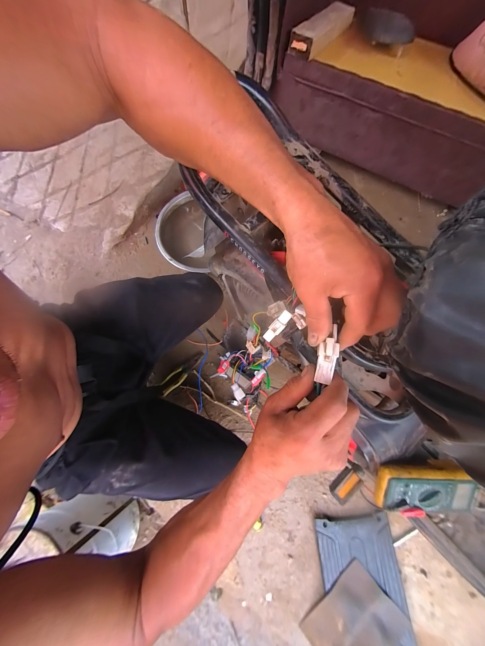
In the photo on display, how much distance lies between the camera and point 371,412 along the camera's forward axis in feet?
1.03

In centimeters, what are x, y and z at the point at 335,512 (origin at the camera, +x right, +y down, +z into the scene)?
(29.2, 59.3, 66.7)

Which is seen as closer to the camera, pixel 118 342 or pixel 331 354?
pixel 331 354

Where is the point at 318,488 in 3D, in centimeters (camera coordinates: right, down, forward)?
(24.7, 53.5, 69.1)

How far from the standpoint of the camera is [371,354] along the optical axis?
244 millimetres

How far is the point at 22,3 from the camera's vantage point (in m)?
0.15

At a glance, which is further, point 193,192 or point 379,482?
point 379,482

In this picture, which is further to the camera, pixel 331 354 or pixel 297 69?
pixel 297 69

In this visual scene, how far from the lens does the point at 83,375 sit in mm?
404

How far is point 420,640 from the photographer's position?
0.61 m

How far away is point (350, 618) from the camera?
0.60 meters

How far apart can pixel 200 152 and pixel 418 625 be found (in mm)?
1244

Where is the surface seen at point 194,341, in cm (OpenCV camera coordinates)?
(-18.5, 7.2, 82.0)

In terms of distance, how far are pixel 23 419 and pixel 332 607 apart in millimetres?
961

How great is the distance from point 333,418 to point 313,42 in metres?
1.16

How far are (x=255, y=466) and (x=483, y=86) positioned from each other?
1.29 meters

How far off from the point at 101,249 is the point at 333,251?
3.539ft

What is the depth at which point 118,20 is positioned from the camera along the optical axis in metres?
0.17

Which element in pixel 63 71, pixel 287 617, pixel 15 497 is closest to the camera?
pixel 63 71

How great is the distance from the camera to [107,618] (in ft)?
0.66

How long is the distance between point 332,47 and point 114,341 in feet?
4.09

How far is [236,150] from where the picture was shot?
18.1cm

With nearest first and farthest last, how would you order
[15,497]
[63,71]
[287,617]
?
[63,71], [15,497], [287,617]
